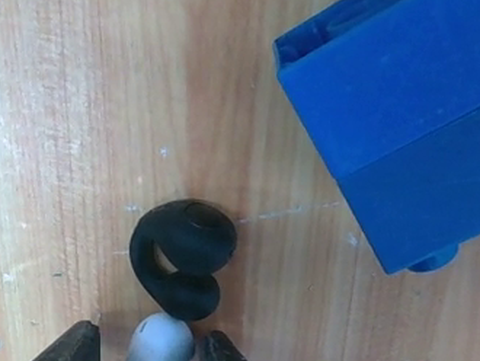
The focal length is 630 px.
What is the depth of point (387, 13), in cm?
8.5
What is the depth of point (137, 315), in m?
0.150
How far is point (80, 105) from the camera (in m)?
0.129
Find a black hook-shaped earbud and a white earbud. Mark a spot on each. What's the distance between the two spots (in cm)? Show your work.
Black hook-shaped earbud: pixel (185, 230), depth: about 12.8 cm
White earbud: pixel (163, 342), depth: about 14.0 cm
Gap in the image plane: about 2.5 cm
Depth gap = 14.0 - 12.8 = 1.2 cm
Straight-line distance = sqrt(gap in the image plane^2 + depth gap^2) = sqrt(2.5^2 + 1.2^2) = 2.8 cm
